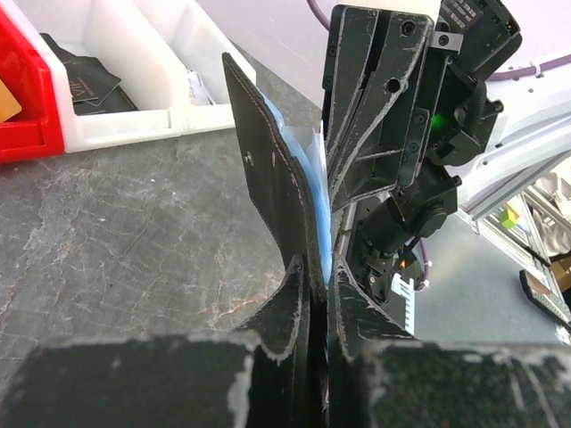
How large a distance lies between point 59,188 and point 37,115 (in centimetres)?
6.1

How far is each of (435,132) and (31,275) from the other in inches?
13.27

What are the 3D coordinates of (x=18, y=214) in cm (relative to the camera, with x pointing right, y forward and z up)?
(-20.3, 31.6, 0.0)

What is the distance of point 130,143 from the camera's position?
388mm

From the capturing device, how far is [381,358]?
0.032m

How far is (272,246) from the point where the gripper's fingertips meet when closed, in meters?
0.291

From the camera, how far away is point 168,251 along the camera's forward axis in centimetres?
36.4

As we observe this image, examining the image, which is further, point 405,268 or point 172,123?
point 405,268

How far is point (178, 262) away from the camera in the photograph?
363 millimetres

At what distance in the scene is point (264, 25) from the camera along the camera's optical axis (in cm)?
70.0

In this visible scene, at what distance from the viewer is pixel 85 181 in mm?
364

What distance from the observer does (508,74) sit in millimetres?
339

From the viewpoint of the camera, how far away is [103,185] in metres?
0.371

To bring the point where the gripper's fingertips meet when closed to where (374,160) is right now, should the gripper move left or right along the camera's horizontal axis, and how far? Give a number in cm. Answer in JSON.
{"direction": "right", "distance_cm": 4.2}

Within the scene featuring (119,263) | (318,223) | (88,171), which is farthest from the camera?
(88,171)

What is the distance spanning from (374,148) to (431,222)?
251 mm

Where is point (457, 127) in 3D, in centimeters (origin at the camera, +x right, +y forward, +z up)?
(14.9, 32.0, 7.5)

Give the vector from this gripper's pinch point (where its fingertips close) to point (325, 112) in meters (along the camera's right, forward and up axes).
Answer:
(0.012, 0.094, 0.083)

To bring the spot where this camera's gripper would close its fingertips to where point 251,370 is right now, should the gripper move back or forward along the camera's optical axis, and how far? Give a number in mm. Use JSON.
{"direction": "back", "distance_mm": 114}

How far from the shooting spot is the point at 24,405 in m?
0.033

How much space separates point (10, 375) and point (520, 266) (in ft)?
2.844

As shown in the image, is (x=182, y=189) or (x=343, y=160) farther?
(x=182, y=189)

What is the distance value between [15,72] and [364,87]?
0.281 metres

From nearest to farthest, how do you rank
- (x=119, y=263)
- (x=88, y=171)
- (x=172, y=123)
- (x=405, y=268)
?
(x=119, y=263) < (x=88, y=171) < (x=172, y=123) < (x=405, y=268)

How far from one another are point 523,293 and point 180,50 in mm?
744

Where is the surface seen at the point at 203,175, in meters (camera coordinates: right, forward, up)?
(-0.091, 0.448, 0.044)

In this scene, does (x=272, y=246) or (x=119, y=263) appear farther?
(x=272, y=246)
